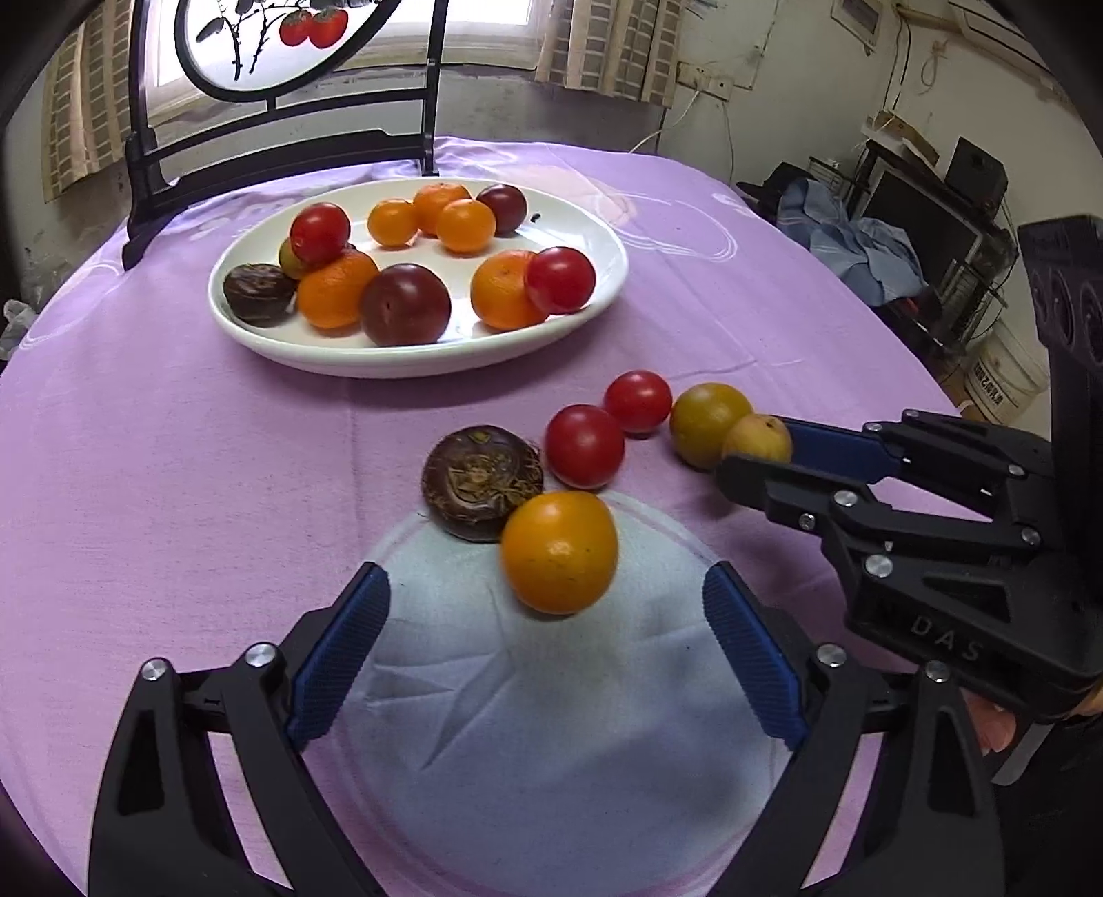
Question: To bring the dark wrinkled fruit near (258,291) into the middle of the view after focusing on the dark brown rough fruit near (480,475), should I tell the operator to pan right or left?
Answer: left

Question: With x increasing to the right across the image, is the x-coordinate of the dark brown rough fruit near (480,475) greater than that of the dark wrinkled fruit near (258,291)?
Answer: yes

Question: If air were blown at the blue cloth near (867,253) from the outside inward toward the photo's middle, which way would the blue cloth near (867,253) be pushed, left or right?
Answer: left

